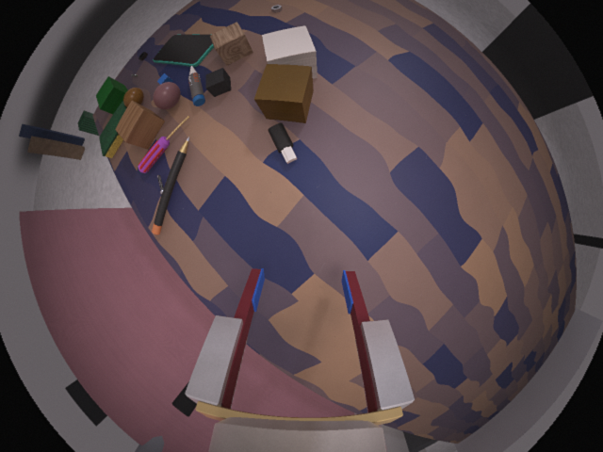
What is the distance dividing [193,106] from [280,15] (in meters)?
0.214

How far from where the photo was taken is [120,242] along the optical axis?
1.595 ft

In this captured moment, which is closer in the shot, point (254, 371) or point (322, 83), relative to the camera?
point (322, 83)

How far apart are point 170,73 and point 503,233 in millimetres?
596

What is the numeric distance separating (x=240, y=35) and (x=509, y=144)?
1.406 ft

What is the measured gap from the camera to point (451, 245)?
0.200m

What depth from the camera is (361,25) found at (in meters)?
0.184

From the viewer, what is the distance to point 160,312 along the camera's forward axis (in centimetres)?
45.6

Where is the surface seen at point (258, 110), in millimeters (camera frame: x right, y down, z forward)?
(-52, -140, 210)

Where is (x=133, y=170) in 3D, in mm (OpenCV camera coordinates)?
(-275, -90, 235)

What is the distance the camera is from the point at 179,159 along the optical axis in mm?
212

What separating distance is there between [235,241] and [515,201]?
0.423 metres

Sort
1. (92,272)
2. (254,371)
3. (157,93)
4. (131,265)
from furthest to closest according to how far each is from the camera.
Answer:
(254,371) → (131,265) → (92,272) → (157,93)

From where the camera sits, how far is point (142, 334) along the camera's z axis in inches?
13.74

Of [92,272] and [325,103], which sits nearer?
[325,103]

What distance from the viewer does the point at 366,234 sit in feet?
0.687

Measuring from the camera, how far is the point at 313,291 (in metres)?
0.220
